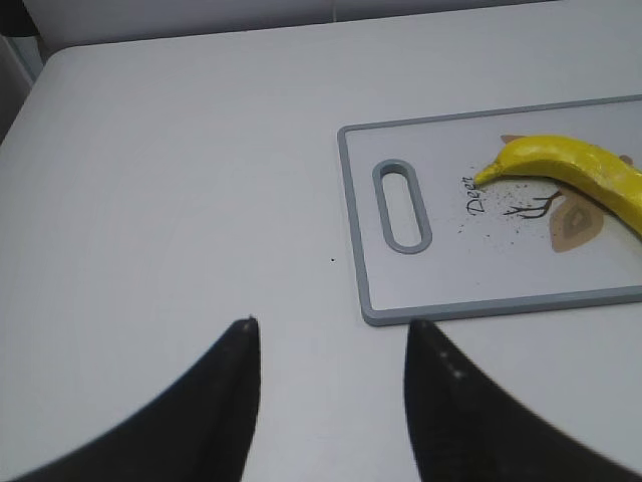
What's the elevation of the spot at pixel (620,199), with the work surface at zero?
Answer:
around 2.5 cm
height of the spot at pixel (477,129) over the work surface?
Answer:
around 0.0 cm
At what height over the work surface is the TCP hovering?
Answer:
around 21.0 cm
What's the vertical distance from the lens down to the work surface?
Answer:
around 32.3 cm
